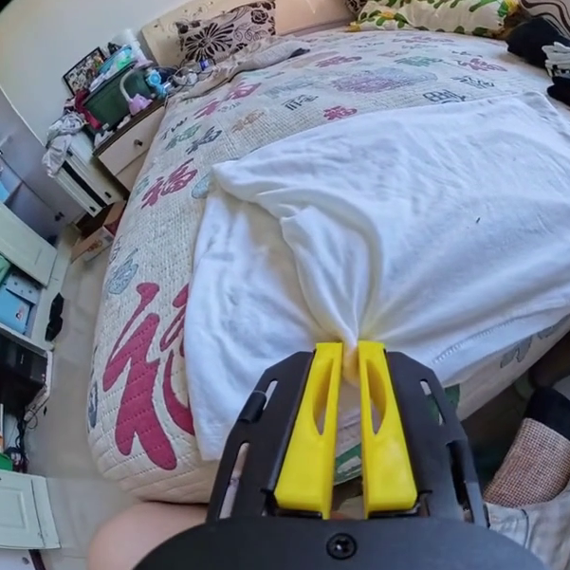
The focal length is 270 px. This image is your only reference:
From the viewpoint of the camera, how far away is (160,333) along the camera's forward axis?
225 millimetres

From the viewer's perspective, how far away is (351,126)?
0.302 metres

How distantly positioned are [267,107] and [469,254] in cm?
50.7

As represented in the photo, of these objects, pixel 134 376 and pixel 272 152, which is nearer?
pixel 134 376

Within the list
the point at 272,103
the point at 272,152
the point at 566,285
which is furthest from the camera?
the point at 272,103

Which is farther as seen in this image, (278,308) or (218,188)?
(218,188)

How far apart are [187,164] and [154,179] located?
3.81 inches

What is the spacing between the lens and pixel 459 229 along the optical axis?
17.3 centimetres

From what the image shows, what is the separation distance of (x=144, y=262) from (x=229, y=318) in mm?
191

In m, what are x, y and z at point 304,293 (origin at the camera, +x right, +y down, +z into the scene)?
(0.013, 0.006, 0.180)

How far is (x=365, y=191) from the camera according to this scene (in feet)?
0.738

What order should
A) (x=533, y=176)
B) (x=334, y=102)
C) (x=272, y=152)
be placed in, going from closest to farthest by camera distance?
1. (x=533, y=176)
2. (x=272, y=152)
3. (x=334, y=102)

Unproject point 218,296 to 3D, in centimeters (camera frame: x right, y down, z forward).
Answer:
(-5.3, 0.8, 21.4)

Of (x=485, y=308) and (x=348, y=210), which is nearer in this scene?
(x=485, y=308)

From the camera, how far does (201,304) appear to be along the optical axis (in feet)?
0.690

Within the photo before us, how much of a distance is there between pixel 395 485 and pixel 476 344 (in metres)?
0.158

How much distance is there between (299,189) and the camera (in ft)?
0.790

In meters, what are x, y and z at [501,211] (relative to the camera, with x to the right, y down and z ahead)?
(0.172, -0.072, 0.170)

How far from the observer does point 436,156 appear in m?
0.228

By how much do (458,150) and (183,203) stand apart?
362 mm

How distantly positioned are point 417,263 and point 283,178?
0.168m

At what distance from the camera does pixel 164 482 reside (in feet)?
0.575

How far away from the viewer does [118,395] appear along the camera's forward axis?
207 mm
